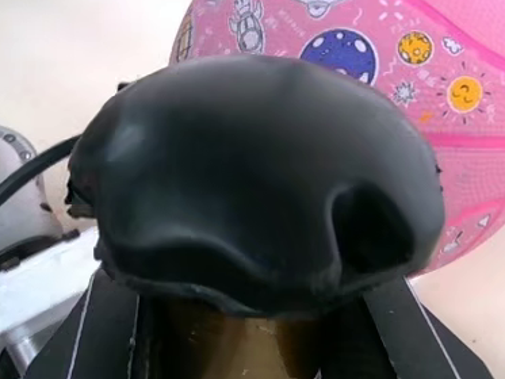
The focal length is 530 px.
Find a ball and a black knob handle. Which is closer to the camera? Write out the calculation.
Ball: pixel (424, 52), depth ≈ 18.0 cm
Black knob handle: pixel (255, 172), depth ≈ 5.7 cm
Depths: 5.7 < 18.0
Answer: black knob handle
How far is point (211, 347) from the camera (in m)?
0.070
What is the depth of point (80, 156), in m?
0.064
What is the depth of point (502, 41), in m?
0.181
